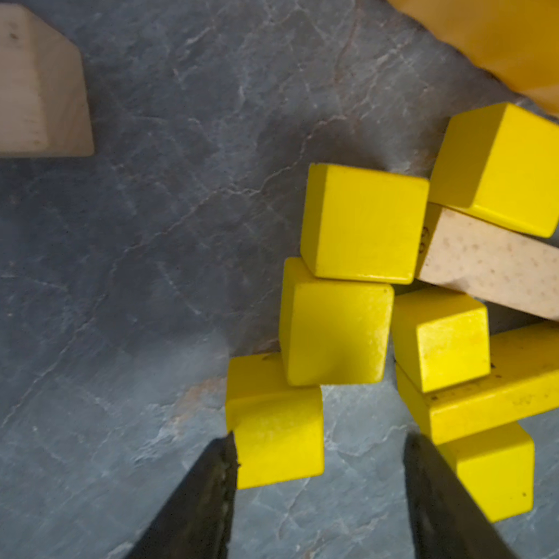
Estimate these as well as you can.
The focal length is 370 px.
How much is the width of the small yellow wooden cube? 0.029m
